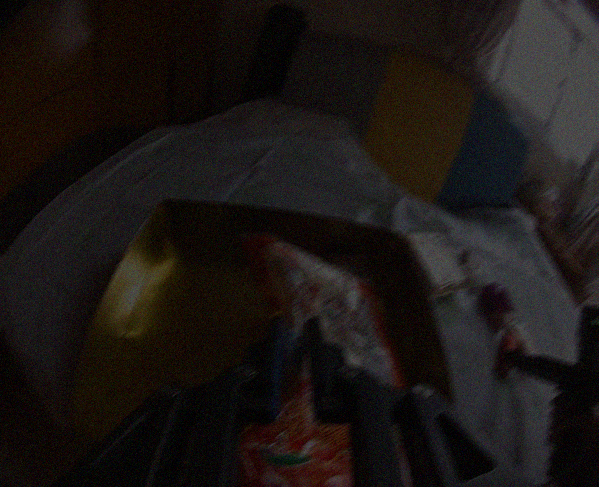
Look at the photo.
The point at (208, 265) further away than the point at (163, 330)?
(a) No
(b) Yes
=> (b)
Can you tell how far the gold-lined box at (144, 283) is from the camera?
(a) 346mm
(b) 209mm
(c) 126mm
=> (b)
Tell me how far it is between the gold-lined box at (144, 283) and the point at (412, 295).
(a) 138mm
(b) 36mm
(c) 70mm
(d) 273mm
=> (d)
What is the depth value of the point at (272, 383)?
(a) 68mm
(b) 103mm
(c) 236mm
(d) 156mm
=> (a)
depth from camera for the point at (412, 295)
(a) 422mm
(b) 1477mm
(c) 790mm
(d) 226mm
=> (d)
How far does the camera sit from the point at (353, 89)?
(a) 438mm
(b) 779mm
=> (b)
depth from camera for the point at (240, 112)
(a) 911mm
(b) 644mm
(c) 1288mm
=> (b)
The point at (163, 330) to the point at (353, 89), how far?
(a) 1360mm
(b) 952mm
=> (b)
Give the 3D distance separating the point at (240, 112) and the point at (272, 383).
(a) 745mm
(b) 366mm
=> (a)
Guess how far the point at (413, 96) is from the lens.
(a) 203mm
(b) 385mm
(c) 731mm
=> (c)
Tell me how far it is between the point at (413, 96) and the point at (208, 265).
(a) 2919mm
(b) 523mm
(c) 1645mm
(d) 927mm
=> (d)
